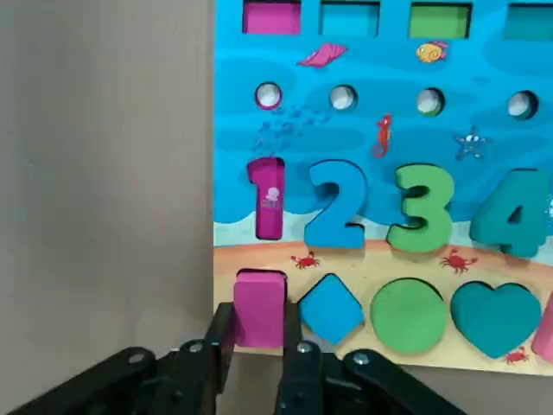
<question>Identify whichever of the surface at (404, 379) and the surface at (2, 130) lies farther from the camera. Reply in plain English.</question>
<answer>Of the surface at (404, 379) and the surface at (2, 130), the one sitting further away is the surface at (2, 130).</answer>
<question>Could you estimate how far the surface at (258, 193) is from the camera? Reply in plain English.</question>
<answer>From where the picture was taken, the surface at (258, 193) is about 15.7 centimetres away.</answer>
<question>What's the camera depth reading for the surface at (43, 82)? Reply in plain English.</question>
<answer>The camera sees the surface at (43, 82) at a depth of 15.8 centimetres.</answer>
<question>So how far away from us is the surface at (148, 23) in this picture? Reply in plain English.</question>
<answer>In camera coordinates, the surface at (148, 23) has a depth of 15.1 centimetres.</answer>
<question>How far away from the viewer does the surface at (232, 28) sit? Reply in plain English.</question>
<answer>From the lens, the surface at (232, 28) is about 14.5 centimetres away.</answer>
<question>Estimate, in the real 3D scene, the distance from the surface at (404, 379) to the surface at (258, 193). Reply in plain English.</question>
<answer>Measured point to point, the surface at (404, 379) and the surface at (258, 193) are 9.6 centimetres apart.</answer>
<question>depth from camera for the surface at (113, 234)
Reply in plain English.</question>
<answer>Relative to the camera, the surface at (113, 234) sits at a depth of 16.8 centimetres.</answer>
